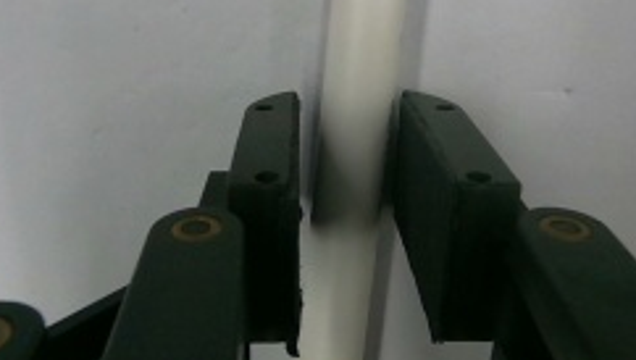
<question>depth of the spot at pixel 479,248
(in cm)</question>
<answer>Around 7.5 cm.</answer>
<question>The spot at pixel 469,321 is how far from the camera (cm)?</question>
<answer>Around 8.0 cm.</answer>
<question>Quick one: depth of the spot at pixel 395,177 (cm)?</question>
<answer>Around 10.1 cm.</answer>
<question>What is the Euclidean distance between the spot at pixel 550,77 and the spot at pixel 287,6 (cm)?</question>
<answer>Around 4.9 cm.</answer>
<question>From this vantage point, how far off is the spot at pixel 550,77 (cm)?</question>
<answer>Around 10.2 cm.</answer>
<question>Please report the distance between the lens and the spot at pixel 250,116. (in cm)</question>
<answer>Around 9.0 cm.</answer>
<question>Where along the depth axis is the spot at pixel 324,17, counting from the camera (cm)?</question>
<answer>Around 10.4 cm.</answer>
<question>please estimate depth for the spot at pixel 287,6
(in cm)</question>
<answer>Around 10.4 cm.</answer>
